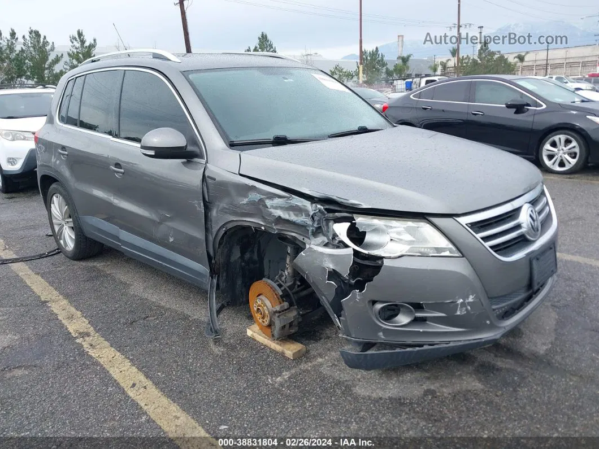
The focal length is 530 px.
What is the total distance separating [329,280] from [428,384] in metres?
0.83

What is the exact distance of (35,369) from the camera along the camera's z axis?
3.21 metres

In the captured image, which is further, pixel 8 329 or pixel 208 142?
pixel 8 329

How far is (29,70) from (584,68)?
63230 mm

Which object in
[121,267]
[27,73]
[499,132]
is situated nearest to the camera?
[121,267]

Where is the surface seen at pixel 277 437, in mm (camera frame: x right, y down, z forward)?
(-105, 1000, 2467)

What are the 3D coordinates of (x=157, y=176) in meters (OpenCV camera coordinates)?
(-0.94, -0.32, 3.49)

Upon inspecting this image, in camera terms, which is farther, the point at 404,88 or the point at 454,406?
the point at 404,88

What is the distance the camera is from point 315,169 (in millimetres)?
2750

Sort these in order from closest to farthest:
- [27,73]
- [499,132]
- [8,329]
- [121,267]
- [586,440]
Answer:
[586,440], [8,329], [121,267], [499,132], [27,73]

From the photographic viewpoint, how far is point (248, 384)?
2.89 m

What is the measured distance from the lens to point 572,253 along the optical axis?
4.49m

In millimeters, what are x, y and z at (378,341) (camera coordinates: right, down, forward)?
(378, 563, 2520)

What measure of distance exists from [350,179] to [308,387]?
1.14m

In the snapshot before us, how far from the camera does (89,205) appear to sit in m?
4.39

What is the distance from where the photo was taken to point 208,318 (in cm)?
351

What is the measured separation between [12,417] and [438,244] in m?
2.35

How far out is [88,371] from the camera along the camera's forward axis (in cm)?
315

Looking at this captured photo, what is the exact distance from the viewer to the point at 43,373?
3.16 metres

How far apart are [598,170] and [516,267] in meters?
6.49

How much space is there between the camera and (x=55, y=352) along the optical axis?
11.2 feet

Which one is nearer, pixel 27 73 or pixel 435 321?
pixel 435 321

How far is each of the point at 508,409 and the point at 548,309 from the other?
3.94ft
